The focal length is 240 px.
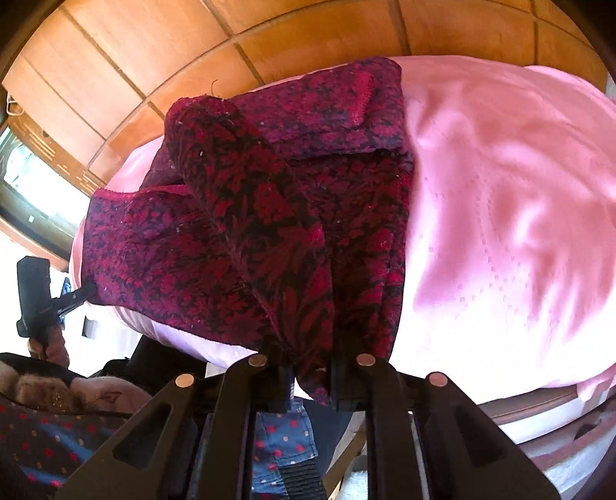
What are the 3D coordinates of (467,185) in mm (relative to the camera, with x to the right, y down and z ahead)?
(125, -56, 150)

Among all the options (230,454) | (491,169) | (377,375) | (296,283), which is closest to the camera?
(230,454)

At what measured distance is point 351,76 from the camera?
16.6 cm

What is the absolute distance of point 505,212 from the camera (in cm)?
13.0

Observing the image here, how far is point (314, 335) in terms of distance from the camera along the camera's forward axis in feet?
0.299

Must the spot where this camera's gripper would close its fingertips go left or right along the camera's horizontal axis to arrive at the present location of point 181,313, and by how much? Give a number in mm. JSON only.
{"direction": "left", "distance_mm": 89}

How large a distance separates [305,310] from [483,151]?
20.7 cm

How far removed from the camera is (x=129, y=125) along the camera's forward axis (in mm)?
575

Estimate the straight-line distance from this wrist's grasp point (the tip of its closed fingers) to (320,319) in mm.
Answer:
37

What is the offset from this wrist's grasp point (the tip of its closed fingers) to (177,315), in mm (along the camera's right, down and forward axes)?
(-93, 5, 18)

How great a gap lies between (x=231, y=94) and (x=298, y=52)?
21.8 centimetres

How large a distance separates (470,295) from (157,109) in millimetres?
856

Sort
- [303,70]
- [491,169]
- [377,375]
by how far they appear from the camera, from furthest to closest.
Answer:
[303,70] → [491,169] → [377,375]

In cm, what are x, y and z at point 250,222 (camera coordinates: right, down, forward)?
(-2.6, -1.6, 10.7)

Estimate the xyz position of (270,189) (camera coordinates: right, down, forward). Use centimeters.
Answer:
(-1.7, -3.1, 10.7)

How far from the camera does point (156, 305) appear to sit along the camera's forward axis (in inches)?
6.00

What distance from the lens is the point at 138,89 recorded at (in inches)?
17.52

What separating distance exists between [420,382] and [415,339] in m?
0.062

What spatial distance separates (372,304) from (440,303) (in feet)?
0.168

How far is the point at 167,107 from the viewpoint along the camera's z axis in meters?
0.529

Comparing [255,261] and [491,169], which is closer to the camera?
[255,261]

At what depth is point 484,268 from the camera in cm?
12.2

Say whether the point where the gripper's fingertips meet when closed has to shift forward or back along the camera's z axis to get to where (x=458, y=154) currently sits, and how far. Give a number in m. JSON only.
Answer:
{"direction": "forward", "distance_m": 0.035}

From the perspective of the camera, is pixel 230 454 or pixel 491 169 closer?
pixel 230 454

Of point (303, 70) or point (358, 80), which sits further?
point (303, 70)

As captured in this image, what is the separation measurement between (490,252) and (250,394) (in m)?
0.158

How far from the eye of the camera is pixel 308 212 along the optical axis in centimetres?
10.5
